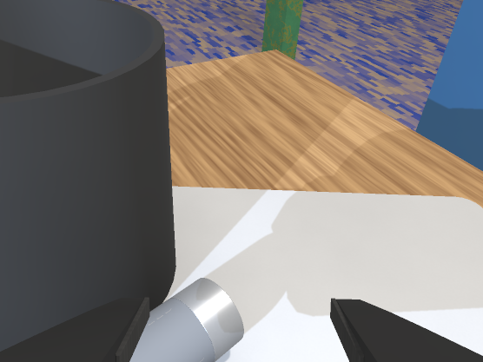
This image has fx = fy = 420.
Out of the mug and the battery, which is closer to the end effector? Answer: battery
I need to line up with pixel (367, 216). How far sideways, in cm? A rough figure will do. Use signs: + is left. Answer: -6
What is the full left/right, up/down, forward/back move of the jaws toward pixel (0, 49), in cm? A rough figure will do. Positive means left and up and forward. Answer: [9, 8, 5]
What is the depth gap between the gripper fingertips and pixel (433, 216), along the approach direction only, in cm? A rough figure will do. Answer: 10
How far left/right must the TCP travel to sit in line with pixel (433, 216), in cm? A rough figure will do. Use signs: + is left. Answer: -10
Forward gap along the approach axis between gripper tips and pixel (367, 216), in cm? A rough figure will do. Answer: 10
